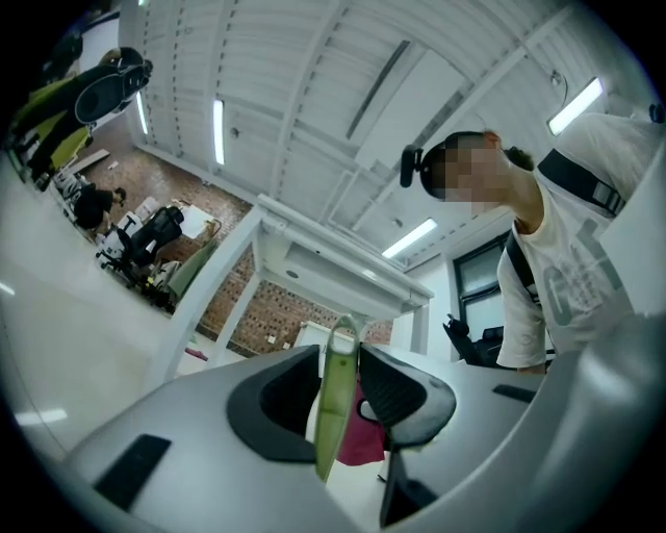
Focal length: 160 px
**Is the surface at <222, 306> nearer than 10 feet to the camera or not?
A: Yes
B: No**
A: Yes

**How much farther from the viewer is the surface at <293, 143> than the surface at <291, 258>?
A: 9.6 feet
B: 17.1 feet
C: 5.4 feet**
C: 5.4 feet

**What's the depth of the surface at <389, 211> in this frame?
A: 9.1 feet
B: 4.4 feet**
A: 9.1 feet

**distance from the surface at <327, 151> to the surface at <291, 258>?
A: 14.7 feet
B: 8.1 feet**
B: 8.1 feet

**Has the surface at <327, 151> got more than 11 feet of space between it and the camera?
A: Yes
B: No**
B: No

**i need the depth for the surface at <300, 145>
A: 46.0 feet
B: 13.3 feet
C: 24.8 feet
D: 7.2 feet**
D: 7.2 feet

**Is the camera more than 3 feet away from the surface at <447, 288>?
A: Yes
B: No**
A: Yes

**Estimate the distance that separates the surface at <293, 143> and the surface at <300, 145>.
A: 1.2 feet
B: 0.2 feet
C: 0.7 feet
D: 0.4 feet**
D: 0.4 feet

